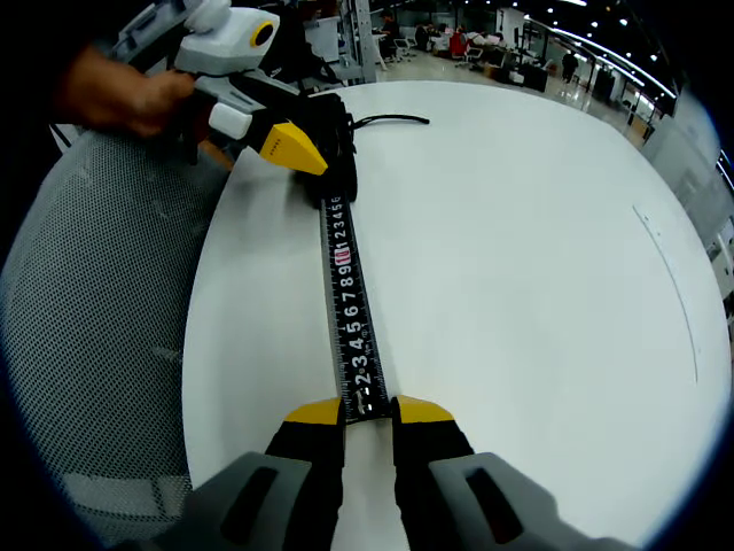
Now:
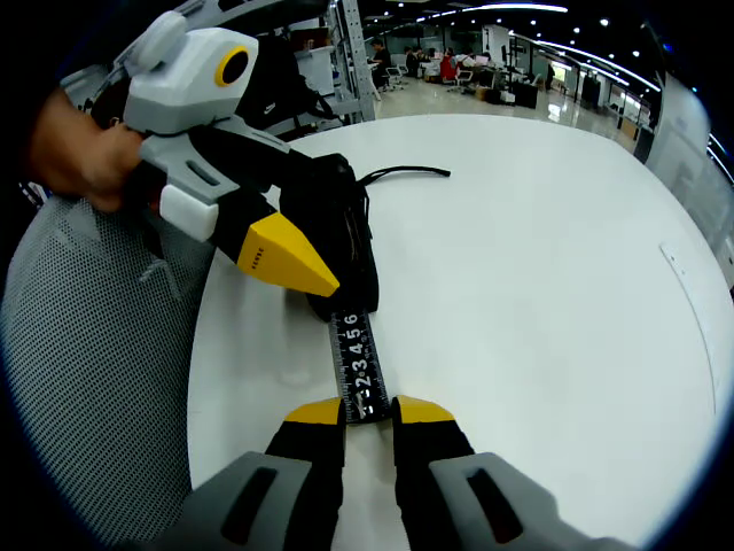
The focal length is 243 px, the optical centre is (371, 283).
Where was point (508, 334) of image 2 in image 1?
[464, 226]
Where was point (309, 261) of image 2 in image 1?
[309, 148]
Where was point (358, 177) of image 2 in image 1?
[352, 119]
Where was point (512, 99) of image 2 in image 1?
[520, 80]
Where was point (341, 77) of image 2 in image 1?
[346, 46]
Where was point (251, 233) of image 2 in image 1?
[273, 129]
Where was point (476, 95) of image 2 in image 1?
[484, 73]
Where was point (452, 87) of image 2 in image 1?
[460, 63]
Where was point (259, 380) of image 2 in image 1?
[262, 255]
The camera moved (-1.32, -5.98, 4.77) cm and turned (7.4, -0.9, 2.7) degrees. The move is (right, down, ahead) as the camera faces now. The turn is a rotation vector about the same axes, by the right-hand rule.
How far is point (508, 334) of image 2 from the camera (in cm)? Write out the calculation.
Same point in image 1: (464, 226)
Lens distortion: too large to triangulate
Depth ≈ 13.9 cm
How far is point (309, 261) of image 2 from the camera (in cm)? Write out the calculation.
Same point in image 1: (309, 148)
Lens distortion: too large to triangulate
Depth ≈ 10.7 cm
